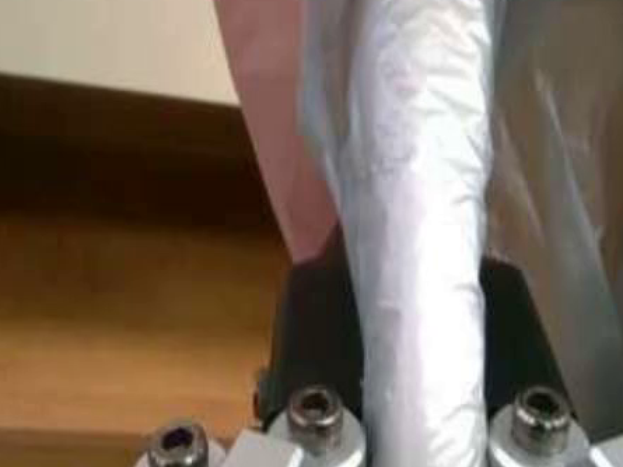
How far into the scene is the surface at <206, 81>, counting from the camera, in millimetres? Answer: 370 millimetres
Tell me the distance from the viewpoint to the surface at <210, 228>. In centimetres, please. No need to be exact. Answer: 66 centimetres
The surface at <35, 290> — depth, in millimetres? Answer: 557 millimetres
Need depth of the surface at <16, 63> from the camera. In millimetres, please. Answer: 355 millimetres
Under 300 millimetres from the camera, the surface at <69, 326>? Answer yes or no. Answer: No
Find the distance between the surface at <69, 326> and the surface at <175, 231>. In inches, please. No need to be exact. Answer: 5 inches
